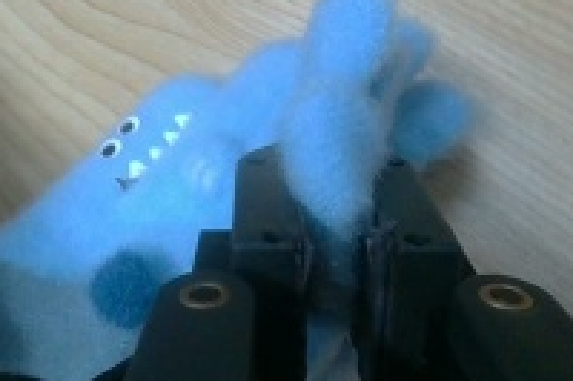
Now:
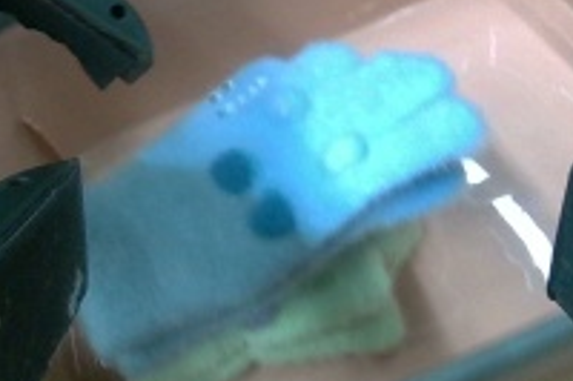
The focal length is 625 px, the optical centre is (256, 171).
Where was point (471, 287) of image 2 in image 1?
out of view
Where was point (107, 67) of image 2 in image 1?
moved
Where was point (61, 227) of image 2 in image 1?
on the gripper
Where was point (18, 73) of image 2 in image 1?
out of view
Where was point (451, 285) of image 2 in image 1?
out of view
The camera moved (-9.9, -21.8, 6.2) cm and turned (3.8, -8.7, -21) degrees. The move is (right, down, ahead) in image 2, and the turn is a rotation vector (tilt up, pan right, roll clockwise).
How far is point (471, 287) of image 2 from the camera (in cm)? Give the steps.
Same point in image 1: out of view, so can't triangulate
Estimated depth ≈ 21.9 cm
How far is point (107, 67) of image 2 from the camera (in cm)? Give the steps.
Same point in image 1: it moved, so can't triangulate
Estimated depth ≈ 13.4 cm
